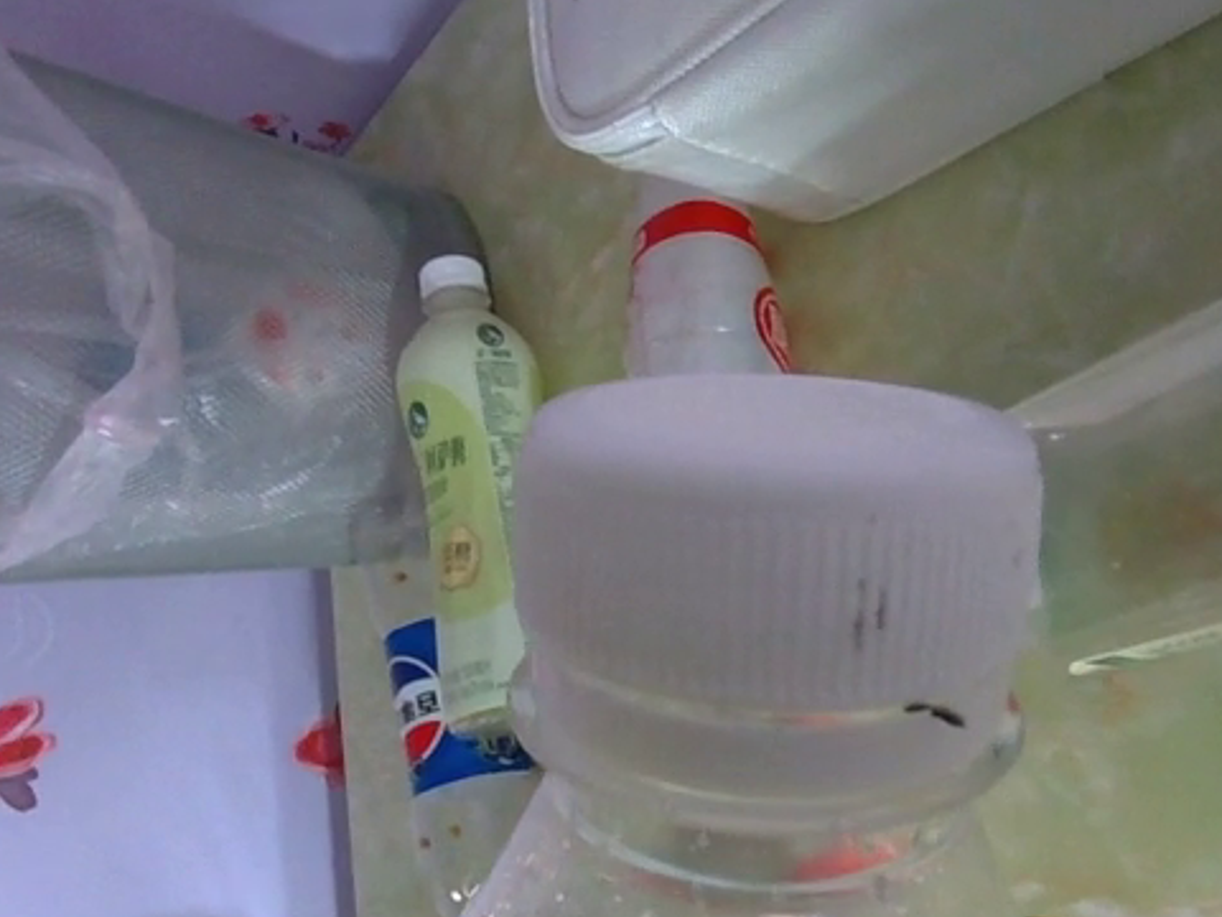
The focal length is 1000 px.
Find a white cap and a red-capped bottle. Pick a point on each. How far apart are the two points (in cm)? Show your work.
White cap: pixel (777, 576), depth ≈ 7.1 cm
Red-capped bottle: pixel (701, 284), depth ≈ 31.5 cm
Gap in the image plane ≈ 9.6 cm
Depth gap = 31.5 - 7.1 = 24.4 cm
Distance = √(gap in the image plane² + depth gap²) = √(9.6² + 24.4²) = 26.2 cm
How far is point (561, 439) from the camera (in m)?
0.078
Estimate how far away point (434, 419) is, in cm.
42.4
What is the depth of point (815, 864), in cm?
8.1
